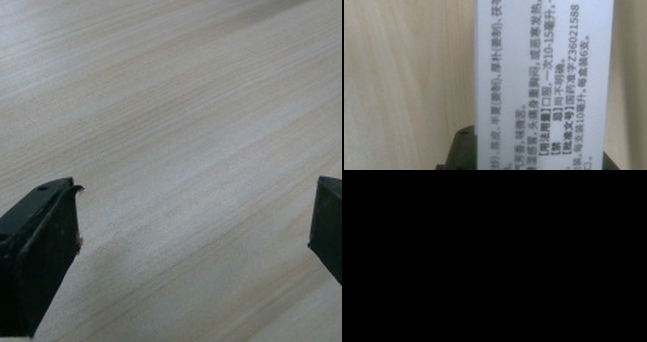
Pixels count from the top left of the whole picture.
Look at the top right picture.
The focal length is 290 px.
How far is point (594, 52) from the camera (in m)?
0.06
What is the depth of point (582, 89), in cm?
6.6
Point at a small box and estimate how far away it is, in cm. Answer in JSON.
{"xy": [544, 102], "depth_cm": 6.6}
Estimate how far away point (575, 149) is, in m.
0.07
